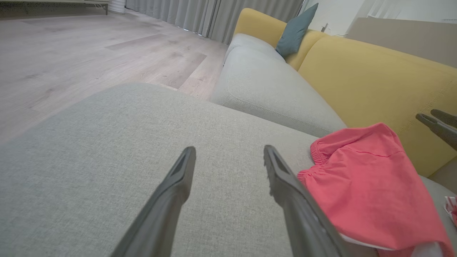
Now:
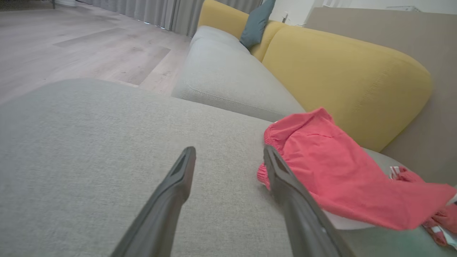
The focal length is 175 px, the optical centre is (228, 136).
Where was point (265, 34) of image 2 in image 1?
[303, 44]
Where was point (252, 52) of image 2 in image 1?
[287, 61]
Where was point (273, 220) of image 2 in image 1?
hidden
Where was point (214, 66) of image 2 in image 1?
[254, 75]
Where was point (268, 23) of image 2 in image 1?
[307, 32]
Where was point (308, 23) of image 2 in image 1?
[350, 34]
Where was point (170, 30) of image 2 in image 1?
[206, 36]
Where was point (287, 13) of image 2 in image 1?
[327, 22]
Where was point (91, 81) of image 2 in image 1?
[150, 87]
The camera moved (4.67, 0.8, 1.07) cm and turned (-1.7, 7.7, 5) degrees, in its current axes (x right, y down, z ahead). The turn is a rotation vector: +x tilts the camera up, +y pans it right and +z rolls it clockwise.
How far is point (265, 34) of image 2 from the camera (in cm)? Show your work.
Match in image 1: (303, 44)
Lens distortion: small
Without the rotation = (303, 44) rotated by (1.7, -7.7, -5) degrees = (269, 36)
Disparity in x = 269 − 265 = 4 px, too small to triangulate
Depth ≈ 159.5 cm
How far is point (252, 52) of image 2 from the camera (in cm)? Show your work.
Match in image 1: (287, 61)
Lens distortion: small
Without the rotation = (287, 61) rotated by (1.7, -7.7, -5) degrees = (256, 54)
Disparity in x = 256 − 252 = 4 px, too small to triangulate
Depth ≈ 178.3 cm
